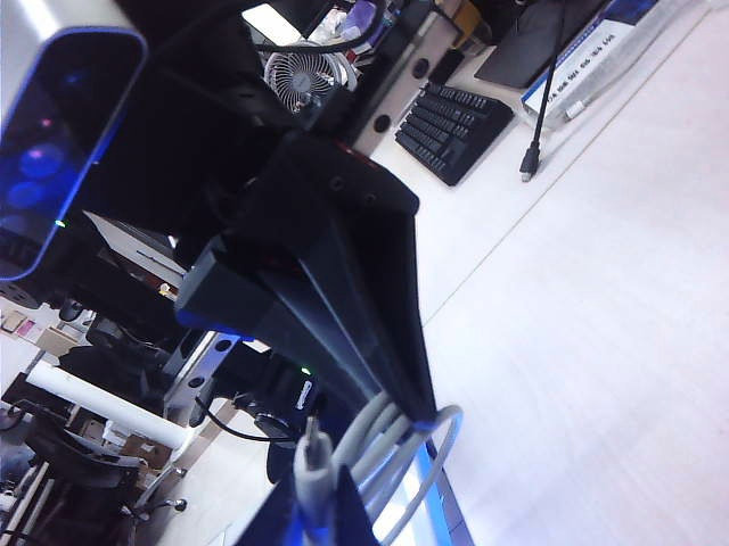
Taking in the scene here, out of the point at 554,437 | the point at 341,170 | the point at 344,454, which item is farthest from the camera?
the point at 554,437

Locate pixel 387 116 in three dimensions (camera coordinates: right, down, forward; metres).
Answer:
(0.006, -0.052, 0.174)

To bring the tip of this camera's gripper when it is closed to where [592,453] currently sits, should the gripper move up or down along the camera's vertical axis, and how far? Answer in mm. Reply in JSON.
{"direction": "down", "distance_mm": 87}

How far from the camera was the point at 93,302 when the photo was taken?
47.3 cm

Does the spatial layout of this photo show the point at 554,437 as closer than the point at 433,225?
Yes

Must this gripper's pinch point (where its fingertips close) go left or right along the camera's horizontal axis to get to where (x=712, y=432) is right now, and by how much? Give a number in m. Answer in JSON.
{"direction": "right", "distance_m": 0.207}

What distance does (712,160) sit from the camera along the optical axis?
41.7 cm

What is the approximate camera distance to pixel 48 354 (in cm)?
432.3

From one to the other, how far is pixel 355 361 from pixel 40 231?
9.1 cm

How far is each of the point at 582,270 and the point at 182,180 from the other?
38.7cm

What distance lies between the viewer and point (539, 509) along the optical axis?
0.362 m

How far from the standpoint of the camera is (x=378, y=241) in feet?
0.601

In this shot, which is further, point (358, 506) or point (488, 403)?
point (488, 403)

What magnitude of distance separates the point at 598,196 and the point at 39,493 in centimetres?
382.4

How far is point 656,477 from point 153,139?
0.328 m

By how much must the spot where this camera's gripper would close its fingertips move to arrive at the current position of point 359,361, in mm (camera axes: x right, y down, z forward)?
(6, -13, 44)

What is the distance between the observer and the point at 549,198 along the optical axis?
0.567 m

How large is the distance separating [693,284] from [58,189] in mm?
388

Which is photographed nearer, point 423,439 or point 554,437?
point 423,439

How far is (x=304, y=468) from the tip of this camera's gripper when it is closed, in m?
0.007

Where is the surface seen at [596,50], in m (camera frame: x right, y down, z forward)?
(0.269, -0.264, 0.622)

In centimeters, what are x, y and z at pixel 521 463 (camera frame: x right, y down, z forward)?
(11.4, 14.6, 39.6)

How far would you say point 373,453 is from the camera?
124mm

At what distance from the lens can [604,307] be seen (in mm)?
420

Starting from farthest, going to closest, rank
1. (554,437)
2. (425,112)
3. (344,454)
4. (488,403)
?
1. (425,112)
2. (488,403)
3. (554,437)
4. (344,454)

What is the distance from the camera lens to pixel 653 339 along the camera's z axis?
0.368 meters

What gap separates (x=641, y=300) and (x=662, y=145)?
6.70 inches
